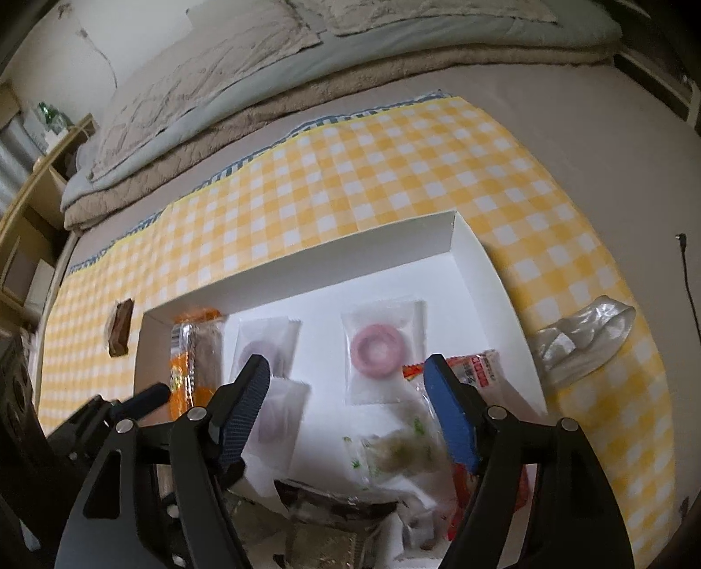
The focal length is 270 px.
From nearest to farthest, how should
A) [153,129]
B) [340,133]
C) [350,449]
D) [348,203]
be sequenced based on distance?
[350,449] → [348,203] → [340,133] → [153,129]

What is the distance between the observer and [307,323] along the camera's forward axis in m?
0.23

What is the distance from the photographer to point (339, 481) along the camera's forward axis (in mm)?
162

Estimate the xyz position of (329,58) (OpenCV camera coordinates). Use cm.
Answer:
(-4.1, -47.7, 42.5)

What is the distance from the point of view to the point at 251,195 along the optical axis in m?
0.34

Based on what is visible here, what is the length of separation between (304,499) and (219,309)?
192 millimetres

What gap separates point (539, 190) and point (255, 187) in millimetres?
355

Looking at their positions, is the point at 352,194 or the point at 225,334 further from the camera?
the point at 352,194

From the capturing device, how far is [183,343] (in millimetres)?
223

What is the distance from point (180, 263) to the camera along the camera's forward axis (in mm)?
320

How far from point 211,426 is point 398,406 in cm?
14.6

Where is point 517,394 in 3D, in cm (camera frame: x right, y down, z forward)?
(11.2, 7.2, 14.5)

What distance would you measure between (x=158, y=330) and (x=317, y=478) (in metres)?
0.22

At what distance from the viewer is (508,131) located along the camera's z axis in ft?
0.93

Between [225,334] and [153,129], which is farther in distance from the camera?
[153,129]

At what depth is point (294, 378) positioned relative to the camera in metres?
0.21

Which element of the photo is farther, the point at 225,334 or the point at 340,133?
the point at 340,133

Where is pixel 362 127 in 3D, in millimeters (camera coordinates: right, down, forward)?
(19, -224, 342)

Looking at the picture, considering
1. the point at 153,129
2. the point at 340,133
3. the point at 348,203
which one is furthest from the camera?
the point at 153,129

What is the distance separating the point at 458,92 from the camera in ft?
1.26

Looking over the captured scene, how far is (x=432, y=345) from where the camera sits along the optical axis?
0.652 ft

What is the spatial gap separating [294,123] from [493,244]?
0.45 m

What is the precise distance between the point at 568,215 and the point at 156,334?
1.501 ft
